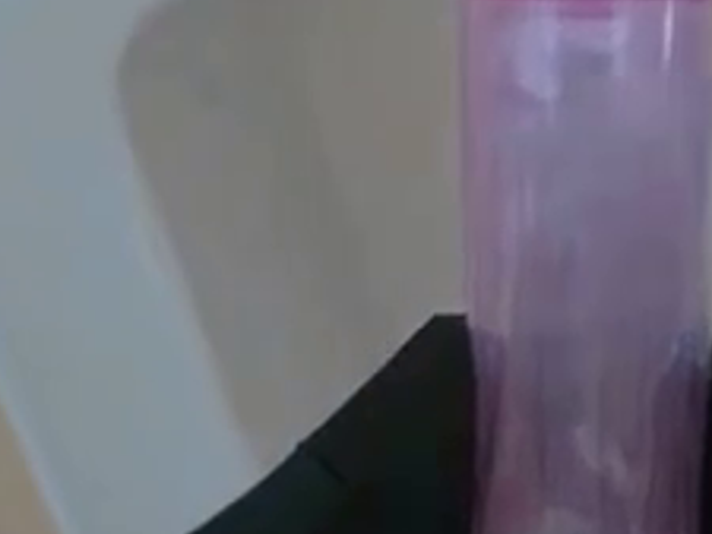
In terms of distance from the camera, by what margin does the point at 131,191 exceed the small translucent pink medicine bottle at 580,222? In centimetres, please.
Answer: around 9.5cm
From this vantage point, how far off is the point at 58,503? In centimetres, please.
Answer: around 19.3cm
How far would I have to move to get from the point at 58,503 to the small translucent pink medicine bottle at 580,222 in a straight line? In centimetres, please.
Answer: around 13.7cm
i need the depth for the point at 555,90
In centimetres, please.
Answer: around 8.5cm
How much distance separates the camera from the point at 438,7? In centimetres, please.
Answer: around 17.3cm
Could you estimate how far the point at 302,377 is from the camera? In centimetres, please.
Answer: around 18.8cm
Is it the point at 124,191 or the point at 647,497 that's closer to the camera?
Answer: the point at 647,497
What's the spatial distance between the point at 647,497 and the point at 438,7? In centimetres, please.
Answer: around 10.8cm
